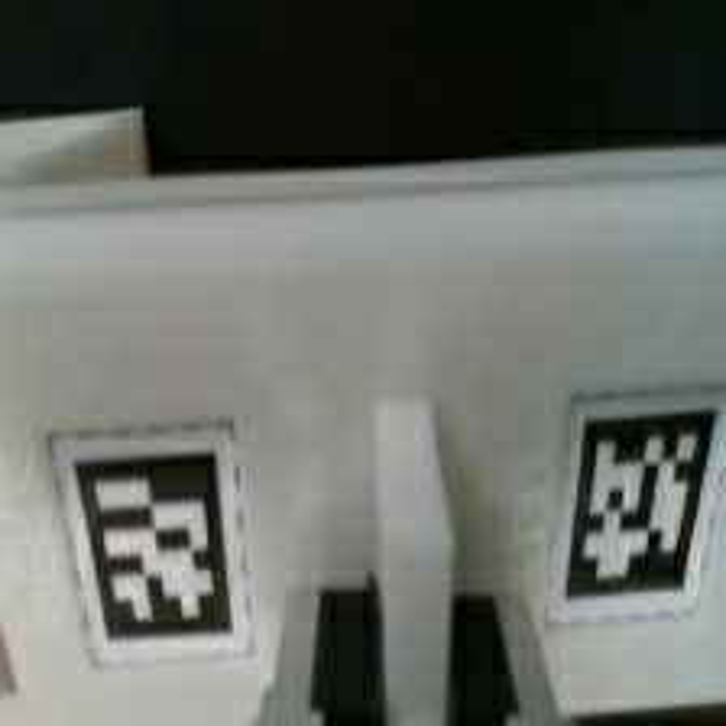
Q1. I want to know how far the spot at 4,46 is from the camera. [inches]
A1. About 5.0 inches from the camera.

